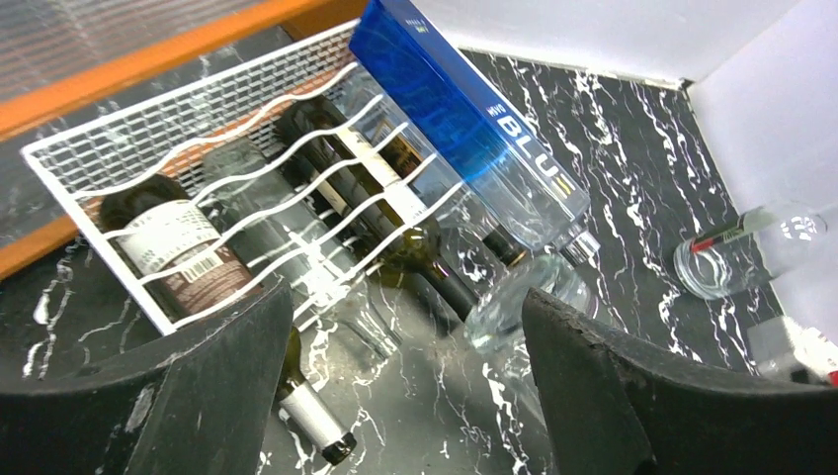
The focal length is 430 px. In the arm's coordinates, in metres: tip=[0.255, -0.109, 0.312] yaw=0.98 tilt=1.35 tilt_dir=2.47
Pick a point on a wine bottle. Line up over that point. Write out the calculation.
Wine bottle: pixel (292, 228)
Where the gripper would land: (313, 387)
Gap right in the picture ≈ -0.035 m
Gap up in the picture ≈ 0.140 m
Picture right, in the arm's axes = (cos(yaw), sin(yaw)) = (cos(0.98), sin(0.98)) = (0.557, 0.830)
Picture up, in the arm's axes = (-sin(yaw), cos(yaw)) = (-0.830, 0.557)
Move = gap right · picture right + gap up · picture up = -0.035 · (0.557, 0.830) + 0.140 · (-0.830, 0.557) = (-0.136, 0.049) m
Target = tip + move = (0.255, -0.109) + (-0.136, 0.049) = (0.119, -0.060) m
Length of the move = √((-0.136)² + 0.049²) = 0.145 m
Lined up to begin with (within 0.02 m)? 0.145 ≥ 0.02, so no
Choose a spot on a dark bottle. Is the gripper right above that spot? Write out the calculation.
Dark bottle: pixel (359, 182)
Where the gripper would land: (313, 387)
Gap right in the picture ≈ 0.022 m
Gap up in the picture ≈ 0.190 m
Picture right, in the arm's axes = (cos(yaw), sin(yaw)) = (cos(0.98), sin(0.98)) = (0.557, 0.830)
Picture up, in the arm's axes = (-sin(yaw), cos(yaw)) = (-0.830, 0.557)
Move = gap right · picture right + gap up · picture up = 0.022 · (0.557, 0.830) + 0.190 · (-0.830, 0.557) = (-0.145, 0.124) m
Target = tip + move = (0.255, -0.109) + (-0.145, 0.124) = (0.110, 0.015) m
Length of the move = √((-0.145)² + 0.124²) = 0.191 m
Lined up (within 0.02 m)? 0.191 ≥ 0.02, so no
